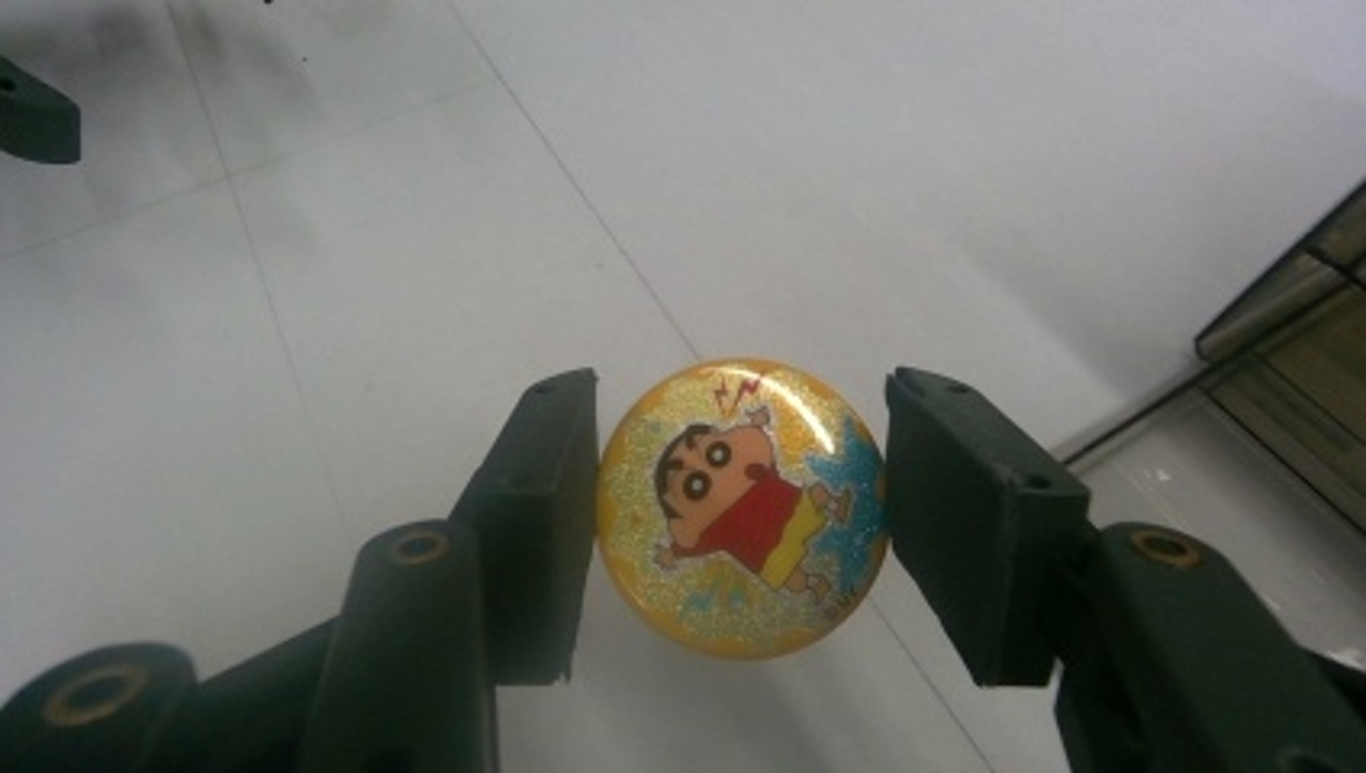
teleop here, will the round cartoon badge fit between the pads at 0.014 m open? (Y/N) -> N
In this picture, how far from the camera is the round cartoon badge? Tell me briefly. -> Depth: 0.085 m.
